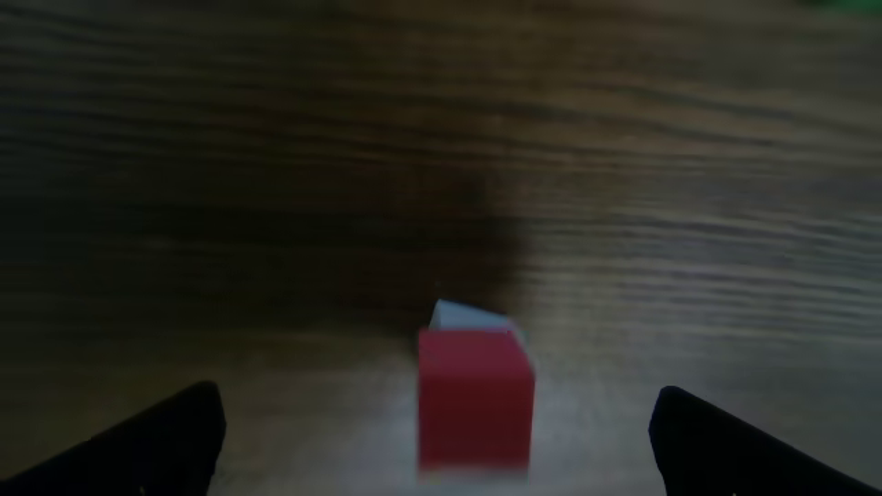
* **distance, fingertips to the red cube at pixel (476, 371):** 1.3 cm
